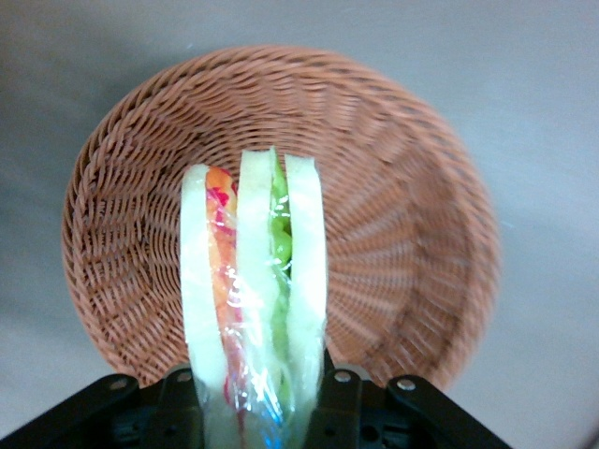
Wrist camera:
**Looking at this photo, what's the depth of the sandwich at x=254, y=298 (mm)? Return JSON.**
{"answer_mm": 110}

**How far is the sandwich at x=254, y=298 from the spot at pixel x=364, y=410 (mm)? Return JSON.**
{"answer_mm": 45}

**Camera-to-spot at pixel x=523, y=183 range (mm)? Return JSON.**
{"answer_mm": 267}

**What's the depth of the spot at pixel x=200, y=387 in this frame (mm)? Return JSON.**
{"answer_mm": 107}

**Which one is deeper in the image, the spot at pixel x=548, y=320 or the spot at pixel x=158, y=106? Return JSON.**
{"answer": "spot at pixel x=548, y=320"}

**Report the depth value at the spot at pixel x=549, y=290. (in mm) Return JSON.**
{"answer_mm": 291}

**how far away is the spot at pixel x=75, y=316 from the camera in this shot
(in mm) Return JSON.**
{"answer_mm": 332}

**Find the depth of the spot at pixel x=364, y=410. (in mm) Return JSON.**
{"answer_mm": 103}

